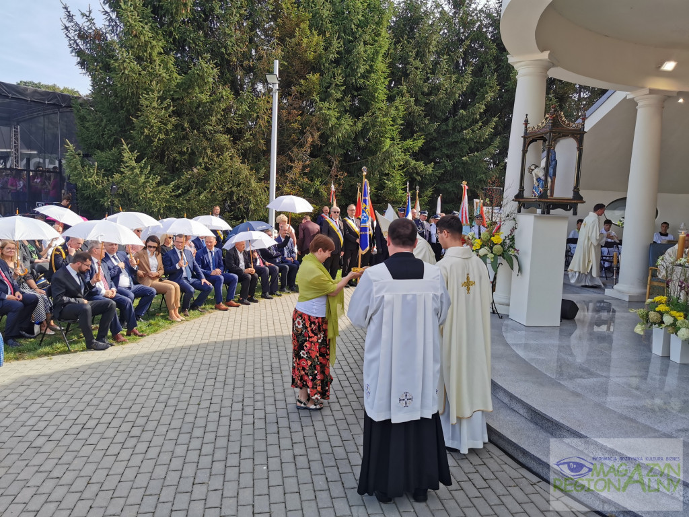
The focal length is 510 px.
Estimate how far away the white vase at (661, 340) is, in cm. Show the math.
Opposite edges: (661, 328), (660, 356)
True span ≈ 37.4 cm
Span in the image = √((661 - 660)² + (356 - 328)²) = 28 px
Depth = focal length × true span / span in the image = 510 × 37.4 / 28 = 681.2 cm
